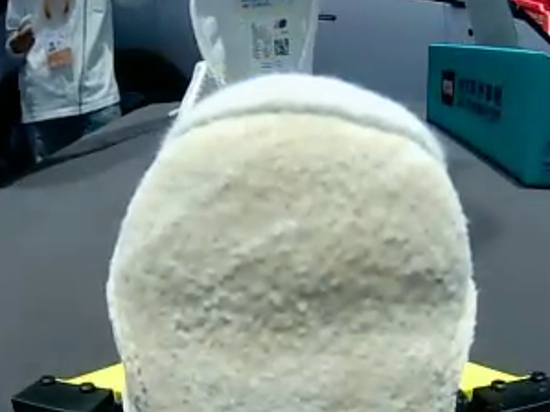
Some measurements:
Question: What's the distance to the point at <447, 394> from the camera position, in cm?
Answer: 6 centimeters

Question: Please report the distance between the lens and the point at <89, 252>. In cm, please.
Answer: 26 centimeters

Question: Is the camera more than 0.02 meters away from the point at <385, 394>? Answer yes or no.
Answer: Yes

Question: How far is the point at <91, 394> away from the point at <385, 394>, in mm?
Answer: 66 millimeters

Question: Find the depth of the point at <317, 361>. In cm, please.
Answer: 6 centimeters

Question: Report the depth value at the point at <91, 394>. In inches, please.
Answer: 3 inches

